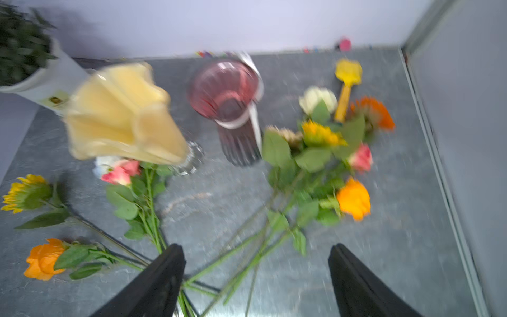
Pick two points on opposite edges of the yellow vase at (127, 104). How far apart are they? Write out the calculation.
Real size ≈ 13.2 cm
Opposite edges: (125, 156), (130, 63)
Apparent size = √((130 - 125)² + (156 - 63)²) = 93 px
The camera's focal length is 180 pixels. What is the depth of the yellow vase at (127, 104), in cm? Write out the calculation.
Distance = focal length × real size / apparent size = 180 × 13.2 / 93 = 25.5 cm
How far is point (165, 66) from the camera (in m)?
0.57
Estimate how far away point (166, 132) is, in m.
0.29
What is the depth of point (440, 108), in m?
0.41
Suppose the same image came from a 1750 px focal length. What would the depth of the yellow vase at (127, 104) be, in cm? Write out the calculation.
Distance = focal length × real size / apparent size = 1750 × 13.2 / 93 = 248.4 cm
